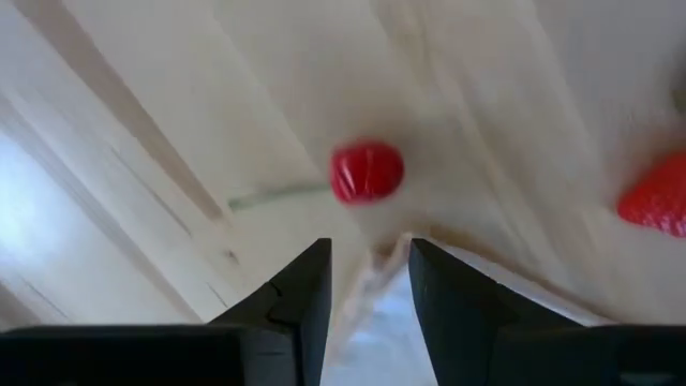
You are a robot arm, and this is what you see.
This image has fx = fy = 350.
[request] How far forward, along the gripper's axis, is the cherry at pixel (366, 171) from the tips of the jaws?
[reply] 2.3 cm
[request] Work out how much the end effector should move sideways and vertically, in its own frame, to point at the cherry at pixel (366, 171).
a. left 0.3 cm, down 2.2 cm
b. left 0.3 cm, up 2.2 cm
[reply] b.
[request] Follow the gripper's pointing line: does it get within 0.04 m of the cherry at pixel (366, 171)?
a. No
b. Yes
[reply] b.
